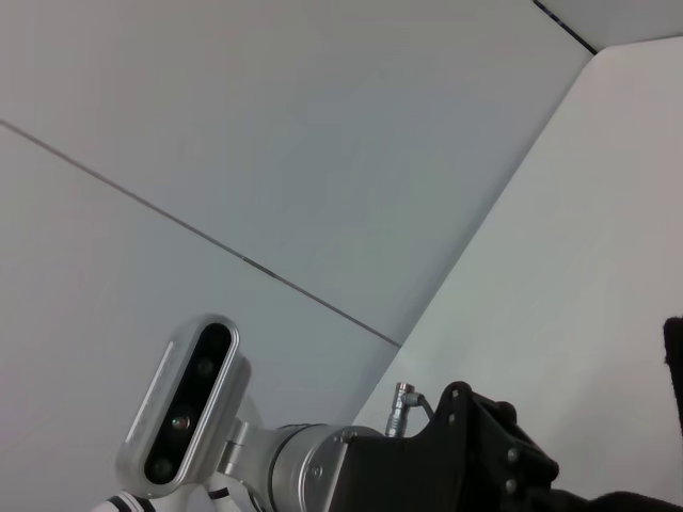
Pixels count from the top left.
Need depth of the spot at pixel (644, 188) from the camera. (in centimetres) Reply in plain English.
The distance from the camera to the spot at pixel (644, 188) is 53.4 centimetres.
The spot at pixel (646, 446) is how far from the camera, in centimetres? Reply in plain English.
From the viewpoint of this photo, the spot at pixel (646, 446) is 41.0 centimetres away.
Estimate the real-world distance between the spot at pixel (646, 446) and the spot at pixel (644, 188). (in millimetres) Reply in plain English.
As the crow flies, the spot at pixel (646, 446) to the spot at pixel (644, 188) is 222 millimetres.
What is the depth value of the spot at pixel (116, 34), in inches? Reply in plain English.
From the lens, the spot at pixel (116, 34) is about 23.5 inches away.
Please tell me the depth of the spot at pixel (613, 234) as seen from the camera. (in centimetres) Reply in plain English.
Relative to the camera, the spot at pixel (613, 234) sits at a depth of 53.7 centimetres.
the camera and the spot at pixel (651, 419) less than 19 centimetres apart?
no
